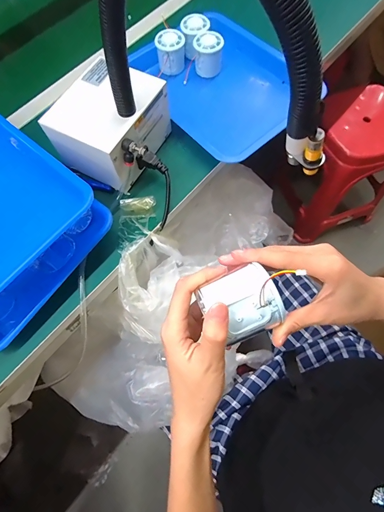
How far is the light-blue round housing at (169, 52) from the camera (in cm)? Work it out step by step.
Endpoints: (169, 28), (169, 76)
Actual size ≈ 9.3 cm
Apparent size = 76 − 28 = 48 px
Focal length ≈ 290 px
Distance from the camera = focal length × actual size ÷ apparent size = 290 × 9.3 ÷ 48 = 56.2 cm
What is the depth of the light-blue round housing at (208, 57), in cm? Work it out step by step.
Endpoints: (208, 30), (208, 78)
Actual size ≈ 9.4 cm
Apparent size = 78 − 30 = 48 px
Distance from the camera = focal length × actual size ÷ apparent size = 290 × 9.4 ÷ 48 = 56.8 cm
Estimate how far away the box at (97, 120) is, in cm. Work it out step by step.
Endpoints: (144, 72), (74, 169)
Actual size ≈ 19.4 cm
Apparent size = √((144 − 74)² + (169 − 72)²) = 120 px
Distance from the camera = focal length × actual size ÷ apparent size = 290 × 19.4 ÷ 120 = 46.9 cm
